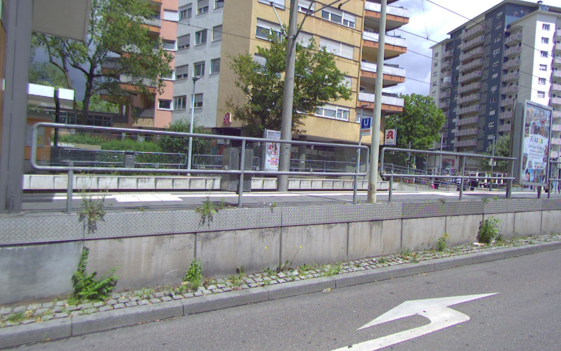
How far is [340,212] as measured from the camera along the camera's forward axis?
557cm

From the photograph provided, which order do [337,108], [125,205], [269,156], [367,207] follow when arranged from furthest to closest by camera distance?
1. [337,108]
2. [269,156]
3. [367,207]
4. [125,205]

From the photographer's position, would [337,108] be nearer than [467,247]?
No

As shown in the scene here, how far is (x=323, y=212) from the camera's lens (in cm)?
539

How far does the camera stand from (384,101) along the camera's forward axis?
34854 mm

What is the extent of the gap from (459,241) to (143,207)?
587 centimetres

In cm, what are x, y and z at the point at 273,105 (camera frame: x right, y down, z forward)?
(-50, -462, 2489)

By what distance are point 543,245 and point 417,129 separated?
119 ft

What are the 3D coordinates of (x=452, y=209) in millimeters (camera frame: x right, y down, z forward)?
(3301, 622, 6989)

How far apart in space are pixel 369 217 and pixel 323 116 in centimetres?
2768

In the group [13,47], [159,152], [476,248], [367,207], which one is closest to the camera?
[13,47]

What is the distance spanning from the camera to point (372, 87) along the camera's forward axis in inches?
235

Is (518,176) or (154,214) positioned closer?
(154,214)

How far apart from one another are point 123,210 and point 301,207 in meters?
2.35

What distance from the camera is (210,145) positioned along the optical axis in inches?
1033

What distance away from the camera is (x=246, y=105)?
24.7m

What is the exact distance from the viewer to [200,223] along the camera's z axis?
4429 mm

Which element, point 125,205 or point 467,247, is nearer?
point 125,205

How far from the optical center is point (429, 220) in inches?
262

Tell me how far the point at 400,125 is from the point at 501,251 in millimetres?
36331

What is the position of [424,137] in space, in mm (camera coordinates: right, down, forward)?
(16053, -4093, 40623)

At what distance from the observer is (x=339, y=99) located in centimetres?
3349

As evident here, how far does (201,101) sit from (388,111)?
1843 centimetres
